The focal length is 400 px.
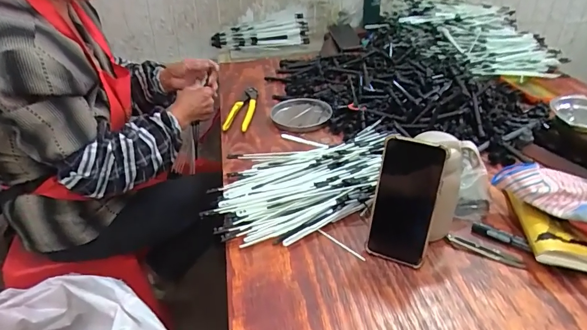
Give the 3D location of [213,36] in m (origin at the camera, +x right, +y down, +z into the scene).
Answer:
(-0.254, -0.410, 1.260)

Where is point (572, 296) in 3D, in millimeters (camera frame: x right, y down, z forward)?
(335, 159, 475)

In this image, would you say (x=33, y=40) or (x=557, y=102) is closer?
(x=33, y=40)

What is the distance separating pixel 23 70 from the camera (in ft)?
1.942

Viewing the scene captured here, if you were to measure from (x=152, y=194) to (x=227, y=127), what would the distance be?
10.13 inches

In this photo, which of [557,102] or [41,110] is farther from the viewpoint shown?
[557,102]

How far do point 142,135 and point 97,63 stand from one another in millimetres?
167

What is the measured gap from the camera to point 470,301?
478mm

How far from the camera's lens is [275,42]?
1304 mm

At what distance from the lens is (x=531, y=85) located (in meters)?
0.998

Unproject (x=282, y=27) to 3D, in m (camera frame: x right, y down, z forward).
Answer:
(-0.037, -0.452, 1.295)

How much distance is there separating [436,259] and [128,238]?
2.070ft

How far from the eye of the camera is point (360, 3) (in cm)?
155.5

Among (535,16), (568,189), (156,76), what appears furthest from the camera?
(535,16)

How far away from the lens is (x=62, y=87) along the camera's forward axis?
0.640m

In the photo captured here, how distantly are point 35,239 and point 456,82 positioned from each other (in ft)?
3.014

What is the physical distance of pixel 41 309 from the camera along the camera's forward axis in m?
0.826

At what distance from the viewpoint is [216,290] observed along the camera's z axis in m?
1.230

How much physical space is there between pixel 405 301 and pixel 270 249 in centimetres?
19.0

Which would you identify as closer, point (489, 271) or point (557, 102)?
point (489, 271)

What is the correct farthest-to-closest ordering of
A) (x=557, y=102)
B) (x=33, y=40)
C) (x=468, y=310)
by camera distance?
(x=557, y=102) > (x=33, y=40) > (x=468, y=310)

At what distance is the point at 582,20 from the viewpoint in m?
1.658

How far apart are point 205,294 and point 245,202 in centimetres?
75.9
